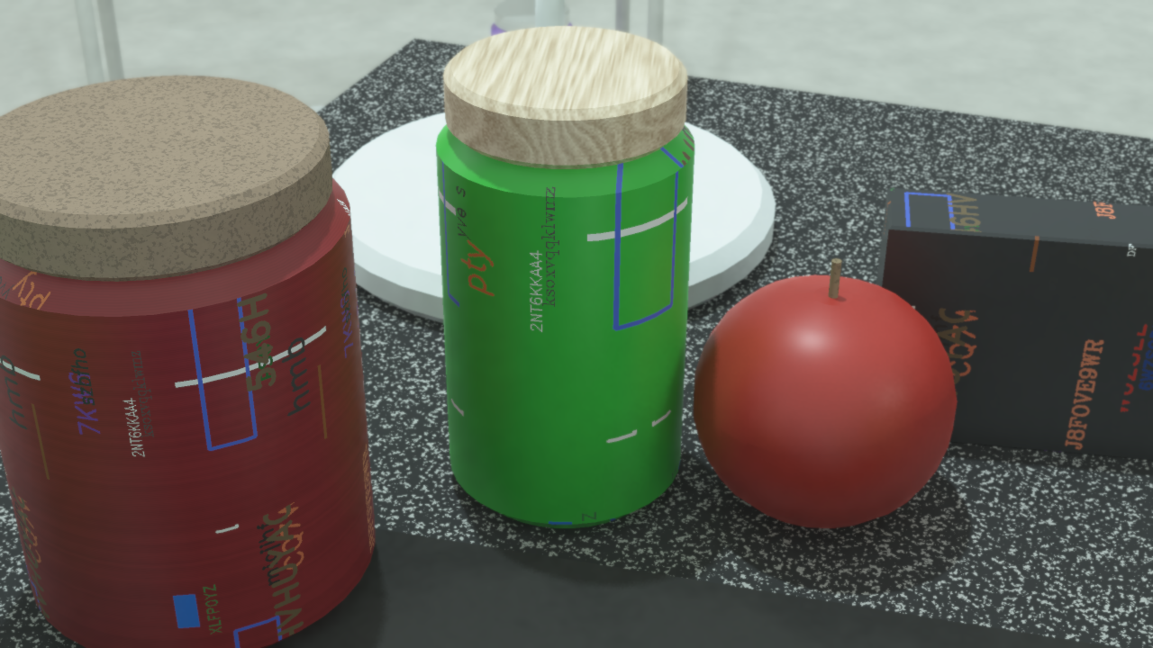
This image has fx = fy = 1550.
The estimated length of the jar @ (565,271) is 5 in.
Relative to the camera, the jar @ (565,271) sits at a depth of 15 in.
